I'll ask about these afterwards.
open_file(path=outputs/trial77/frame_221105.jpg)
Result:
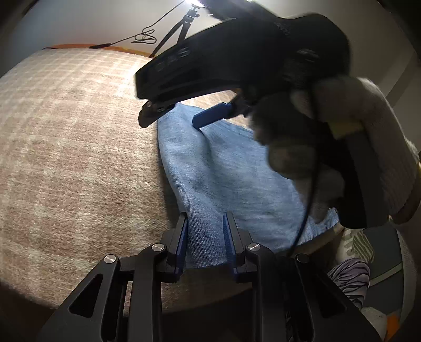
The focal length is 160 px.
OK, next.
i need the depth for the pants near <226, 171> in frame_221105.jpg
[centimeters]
Approx. 20.2 cm.

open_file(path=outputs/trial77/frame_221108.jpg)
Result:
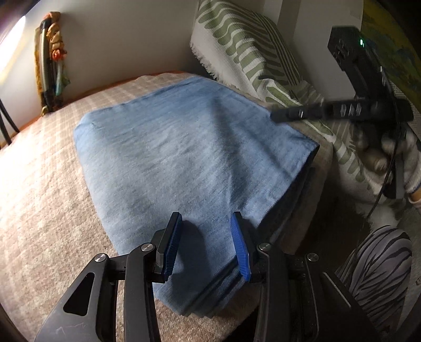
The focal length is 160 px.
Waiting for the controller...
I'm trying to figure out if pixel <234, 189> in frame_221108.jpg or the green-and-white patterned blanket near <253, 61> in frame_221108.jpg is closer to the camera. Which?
Pixel <234, 189> in frame_221108.jpg.

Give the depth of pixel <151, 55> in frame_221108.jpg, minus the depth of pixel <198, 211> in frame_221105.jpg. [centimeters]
29.5 cm.

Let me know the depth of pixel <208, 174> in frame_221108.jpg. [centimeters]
Approx. 13.9 cm.

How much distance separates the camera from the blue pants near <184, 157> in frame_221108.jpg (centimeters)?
Approx. 15.0 cm.

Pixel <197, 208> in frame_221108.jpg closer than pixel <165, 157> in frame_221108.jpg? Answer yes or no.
Yes.

